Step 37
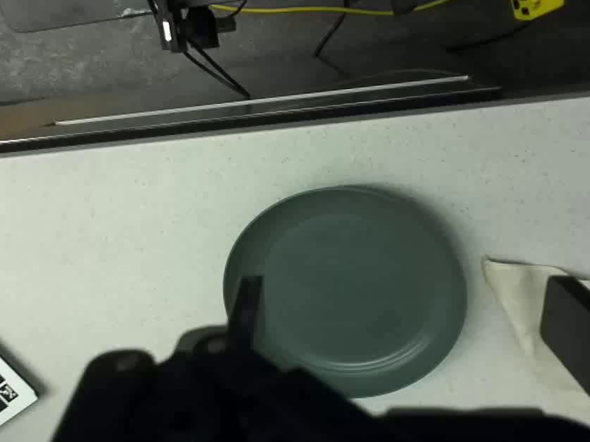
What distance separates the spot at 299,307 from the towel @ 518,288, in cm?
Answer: 23.5 cm
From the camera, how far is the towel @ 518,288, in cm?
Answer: 53.8 cm
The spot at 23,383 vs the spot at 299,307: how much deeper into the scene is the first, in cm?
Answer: 12.4 cm
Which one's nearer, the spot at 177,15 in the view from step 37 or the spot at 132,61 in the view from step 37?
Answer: The spot at 177,15 in the view from step 37
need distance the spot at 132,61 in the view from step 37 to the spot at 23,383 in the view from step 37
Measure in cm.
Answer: 98.6 cm
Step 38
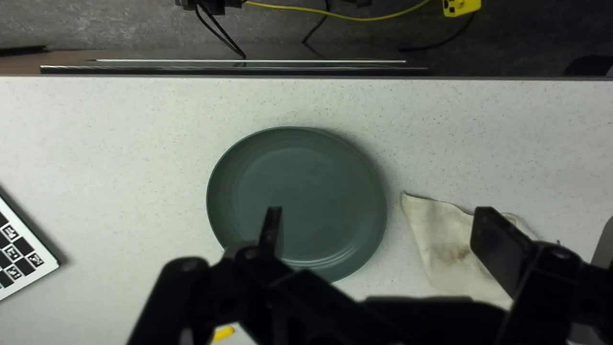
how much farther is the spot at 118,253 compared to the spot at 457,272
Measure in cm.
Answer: 8.2 cm
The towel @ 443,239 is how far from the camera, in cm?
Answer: 50.4 cm
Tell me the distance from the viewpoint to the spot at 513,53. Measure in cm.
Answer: 110.1 cm
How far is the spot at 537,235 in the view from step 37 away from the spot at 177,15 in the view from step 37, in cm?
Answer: 41.7 cm
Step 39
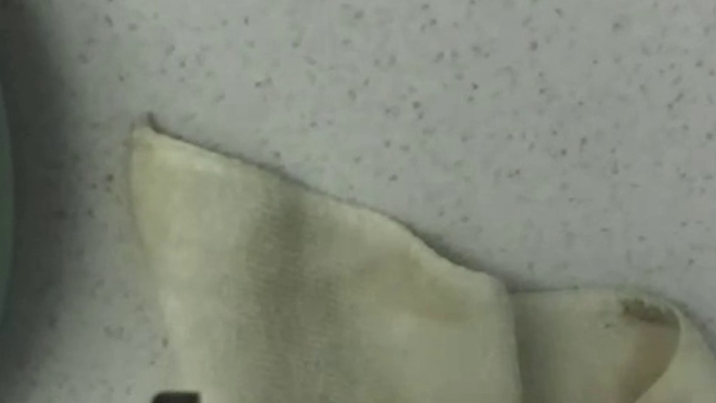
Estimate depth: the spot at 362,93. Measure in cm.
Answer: 26.1 cm
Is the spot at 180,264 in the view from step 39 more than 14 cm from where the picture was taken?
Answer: Yep
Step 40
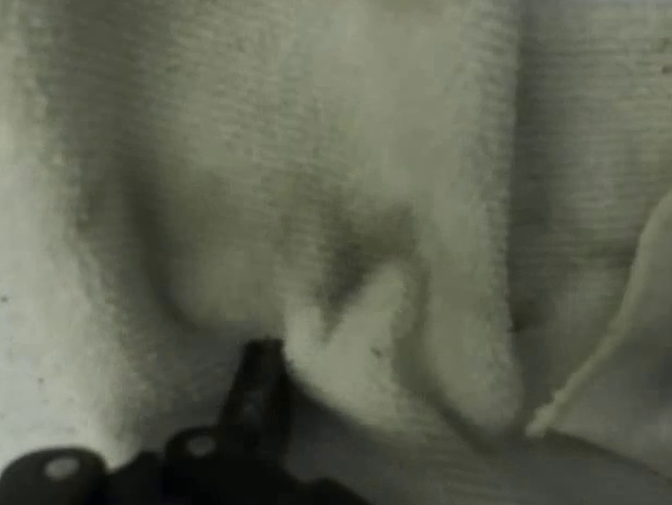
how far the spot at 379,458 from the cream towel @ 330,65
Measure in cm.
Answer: 7.2 cm
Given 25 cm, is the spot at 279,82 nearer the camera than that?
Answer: Yep
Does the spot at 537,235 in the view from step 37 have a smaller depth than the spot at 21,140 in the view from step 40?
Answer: Nope
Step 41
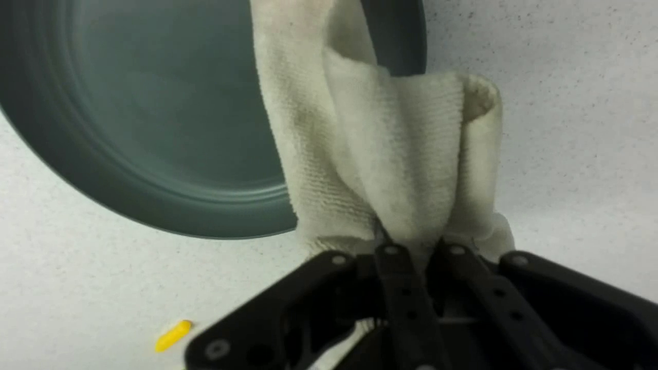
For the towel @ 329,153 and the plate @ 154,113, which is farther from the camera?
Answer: The plate
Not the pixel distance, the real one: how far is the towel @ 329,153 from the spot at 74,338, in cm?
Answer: 42.9 cm
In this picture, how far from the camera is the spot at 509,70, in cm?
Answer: 27.1 cm
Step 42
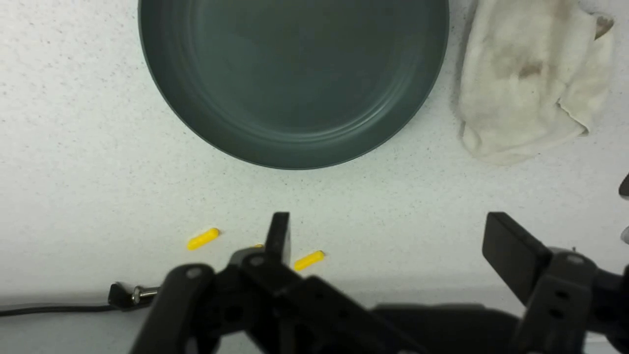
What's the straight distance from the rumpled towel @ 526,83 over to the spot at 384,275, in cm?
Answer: 36.9 cm
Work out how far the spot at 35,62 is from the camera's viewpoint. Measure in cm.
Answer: 33.9 cm
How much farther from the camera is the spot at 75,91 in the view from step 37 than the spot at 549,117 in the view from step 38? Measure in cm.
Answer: 107.7 cm
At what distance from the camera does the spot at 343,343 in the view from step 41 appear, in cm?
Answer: 12.2 cm
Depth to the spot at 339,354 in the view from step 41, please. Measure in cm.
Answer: 12.1 cm
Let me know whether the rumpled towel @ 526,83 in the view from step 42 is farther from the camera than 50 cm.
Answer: Nope
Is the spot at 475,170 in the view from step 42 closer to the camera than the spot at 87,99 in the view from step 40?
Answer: Nope
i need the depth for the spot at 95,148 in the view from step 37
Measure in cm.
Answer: 55.5 cm
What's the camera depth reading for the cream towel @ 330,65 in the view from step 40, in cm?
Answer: 13.0 cm
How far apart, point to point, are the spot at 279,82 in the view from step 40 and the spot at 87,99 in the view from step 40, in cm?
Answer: 3.1 cm
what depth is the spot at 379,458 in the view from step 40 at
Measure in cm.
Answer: 14.8 cm
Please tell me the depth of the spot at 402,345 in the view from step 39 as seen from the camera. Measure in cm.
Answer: 27.9 cm
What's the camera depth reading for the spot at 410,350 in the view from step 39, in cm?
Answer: 28.0 cm
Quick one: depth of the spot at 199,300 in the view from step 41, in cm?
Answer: 39.8 cm
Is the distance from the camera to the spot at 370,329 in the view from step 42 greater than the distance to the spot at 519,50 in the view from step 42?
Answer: Nope
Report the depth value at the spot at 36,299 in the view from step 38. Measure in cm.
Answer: 69.1 cm
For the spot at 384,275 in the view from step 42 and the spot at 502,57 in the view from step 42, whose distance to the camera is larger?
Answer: The spot at 384,275 in the view from step 42
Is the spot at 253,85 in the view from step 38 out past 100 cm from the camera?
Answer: Nope
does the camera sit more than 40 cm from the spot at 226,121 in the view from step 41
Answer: Nope
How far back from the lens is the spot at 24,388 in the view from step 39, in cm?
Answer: 27.6 cm
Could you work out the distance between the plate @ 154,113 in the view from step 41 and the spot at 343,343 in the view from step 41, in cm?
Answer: 21.4 cm
